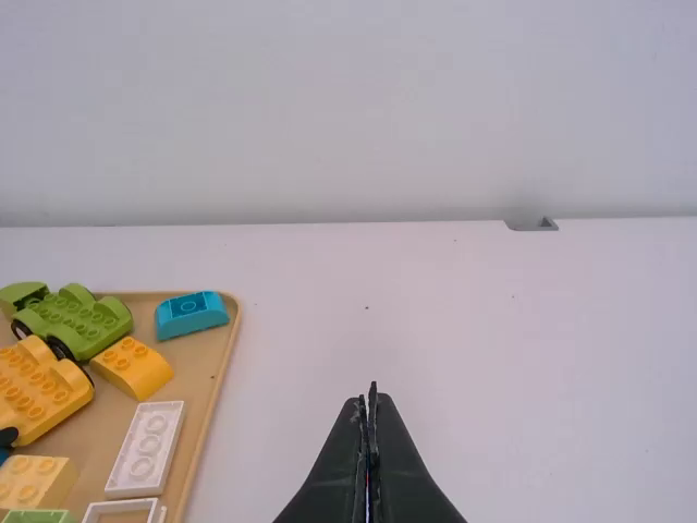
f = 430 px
[INFO] left/right shift for the blue block seen at (x=199, y=311) (millimetres; use signs: + is right): -140
[INFO] tool tip to the larger yellow block seen at (x=35, y=482) along axis (millimetres): 98
[INFO] distance, fingertips to the green block seen at (x=78, y=326) (millimetres): 352
[INFO] L/R of the larger yellow block seen at (x=35, y=482) w.r.t. gripper: left
[INFO] the larger yellow block seen at (x=35, y=482) vertical alignment error from the gripper's centerline, hand camera (millimetres; use signs: + is up): -152
